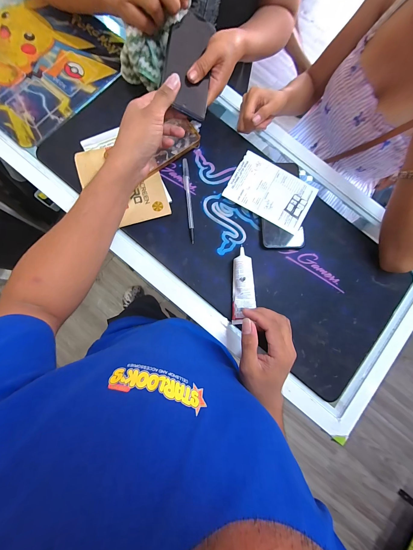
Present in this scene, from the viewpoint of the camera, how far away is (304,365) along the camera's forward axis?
1.272ft

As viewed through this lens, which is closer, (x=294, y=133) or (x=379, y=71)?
(x=379, y=71)

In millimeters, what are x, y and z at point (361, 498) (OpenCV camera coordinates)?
(867, 1248, 1261)

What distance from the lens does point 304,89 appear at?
497mm

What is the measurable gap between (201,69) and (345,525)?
2.04m

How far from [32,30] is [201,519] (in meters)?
0.77

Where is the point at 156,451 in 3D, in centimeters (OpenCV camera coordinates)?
(-3.5, 12.5, 16.0)

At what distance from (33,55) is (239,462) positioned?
726mm

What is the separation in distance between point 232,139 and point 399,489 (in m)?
2.00

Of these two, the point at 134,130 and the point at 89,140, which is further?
the point at 89,140

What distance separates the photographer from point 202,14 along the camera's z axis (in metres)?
0.40

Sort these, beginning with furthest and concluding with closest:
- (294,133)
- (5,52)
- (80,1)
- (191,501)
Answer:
(294,133)
(5,52)
(80,1)
(191,501)

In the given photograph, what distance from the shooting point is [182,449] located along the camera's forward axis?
0.17 metres

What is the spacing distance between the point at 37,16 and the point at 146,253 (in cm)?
51.8

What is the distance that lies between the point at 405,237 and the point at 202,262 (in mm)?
325

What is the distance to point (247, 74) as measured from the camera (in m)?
0.59

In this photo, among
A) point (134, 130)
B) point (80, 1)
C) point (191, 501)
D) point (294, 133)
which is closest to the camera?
point (191, 501)

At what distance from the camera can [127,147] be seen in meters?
0.30

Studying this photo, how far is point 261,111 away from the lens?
1.245 feet

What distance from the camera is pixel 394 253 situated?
1.224 feet

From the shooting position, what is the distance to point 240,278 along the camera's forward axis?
1.249 feet

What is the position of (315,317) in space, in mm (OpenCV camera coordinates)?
(194, 77, 403)

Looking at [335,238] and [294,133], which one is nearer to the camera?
[335,238]
